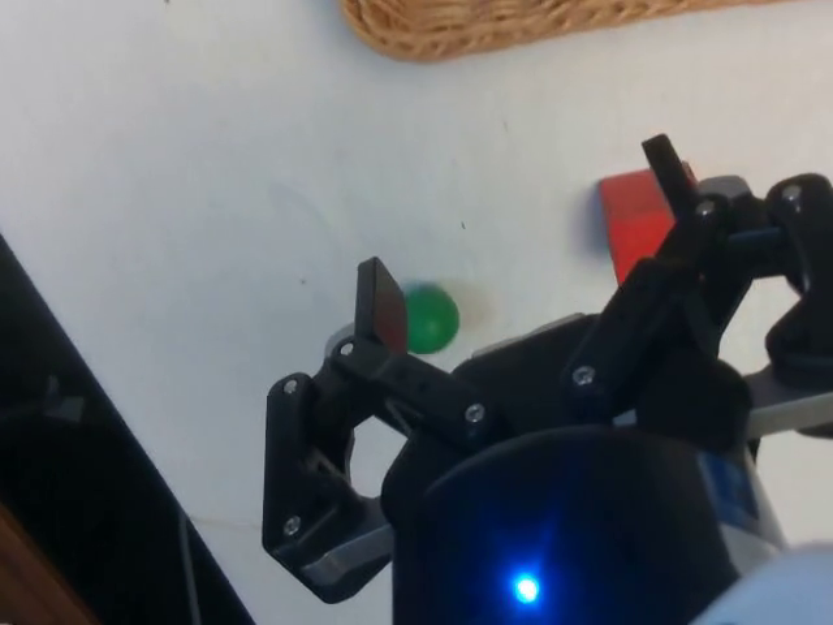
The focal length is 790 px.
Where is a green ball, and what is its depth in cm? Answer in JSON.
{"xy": [432, 318], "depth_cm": 48.5}
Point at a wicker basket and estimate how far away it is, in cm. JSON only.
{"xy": [521, 25], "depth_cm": 35.0}
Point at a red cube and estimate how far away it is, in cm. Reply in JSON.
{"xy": [635, 223], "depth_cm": 42.1}
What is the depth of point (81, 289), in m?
0.533
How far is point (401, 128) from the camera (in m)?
0.447
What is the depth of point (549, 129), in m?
0.443
